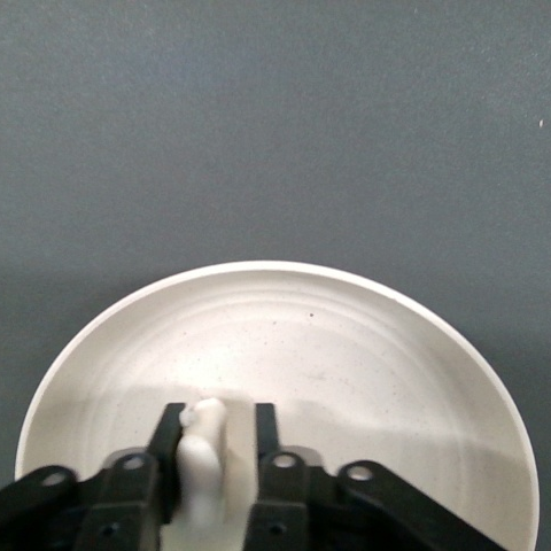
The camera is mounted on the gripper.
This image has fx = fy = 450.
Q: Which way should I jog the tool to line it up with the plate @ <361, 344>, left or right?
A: Right
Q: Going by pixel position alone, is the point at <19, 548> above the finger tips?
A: No
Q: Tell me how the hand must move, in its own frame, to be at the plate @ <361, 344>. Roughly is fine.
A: Right: 5cm, then up: 4cm, then forward: 1cm
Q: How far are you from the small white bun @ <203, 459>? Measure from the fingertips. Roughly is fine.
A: 3cm
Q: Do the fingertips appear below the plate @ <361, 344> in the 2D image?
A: Yes
